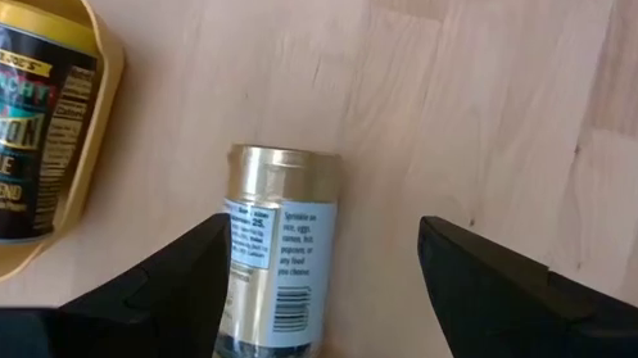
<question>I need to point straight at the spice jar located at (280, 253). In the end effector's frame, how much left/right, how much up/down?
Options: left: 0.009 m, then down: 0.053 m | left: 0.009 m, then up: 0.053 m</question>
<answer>left: 0.009 m, then down: 0.053 m</answer>
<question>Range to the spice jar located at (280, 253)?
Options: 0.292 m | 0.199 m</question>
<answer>0.199 m</answer>
